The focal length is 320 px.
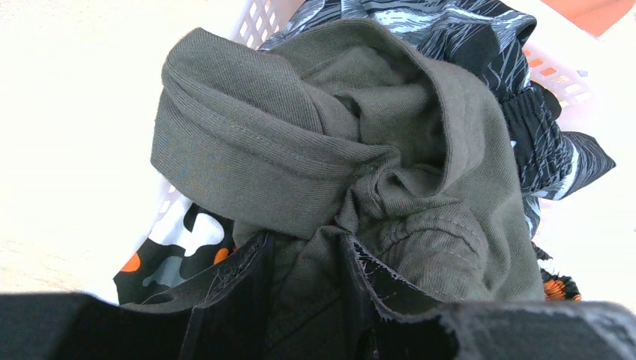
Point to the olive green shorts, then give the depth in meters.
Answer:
(315,150), 0.103 meters

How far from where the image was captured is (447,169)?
0.10 m

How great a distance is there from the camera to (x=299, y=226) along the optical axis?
0.12m

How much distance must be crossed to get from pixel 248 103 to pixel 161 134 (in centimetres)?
3.2

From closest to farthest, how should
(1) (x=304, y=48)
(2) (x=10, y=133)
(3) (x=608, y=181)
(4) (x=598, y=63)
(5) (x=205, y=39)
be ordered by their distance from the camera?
1. (5) (x=205, y=39)
2. (1) (x=304, y=48)
3. (4) (x=598, y=63)
4. (2) (x=10, y=133)
5. (3) (x=608, y=181)

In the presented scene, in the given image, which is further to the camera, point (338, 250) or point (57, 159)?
point (57, 159)

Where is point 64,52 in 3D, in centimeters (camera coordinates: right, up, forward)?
(-17.2, 8.7, 21.2)

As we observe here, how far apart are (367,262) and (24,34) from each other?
0.861 ft

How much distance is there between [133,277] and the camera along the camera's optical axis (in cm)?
13.6

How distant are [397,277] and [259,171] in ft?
0.18

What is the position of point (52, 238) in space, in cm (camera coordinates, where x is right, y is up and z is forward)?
(-18.9, -3.8, 22.3)

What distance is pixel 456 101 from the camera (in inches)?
4.13

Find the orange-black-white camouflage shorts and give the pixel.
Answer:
(177, 250)

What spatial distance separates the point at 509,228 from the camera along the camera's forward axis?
0.421 ft

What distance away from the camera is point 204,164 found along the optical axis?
0.10m

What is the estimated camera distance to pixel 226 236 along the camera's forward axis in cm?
14.6

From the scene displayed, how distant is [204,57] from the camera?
95 millimetres

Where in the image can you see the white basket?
(259, 19)

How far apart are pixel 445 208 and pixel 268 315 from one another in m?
0.08

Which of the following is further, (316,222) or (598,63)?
(598,63)
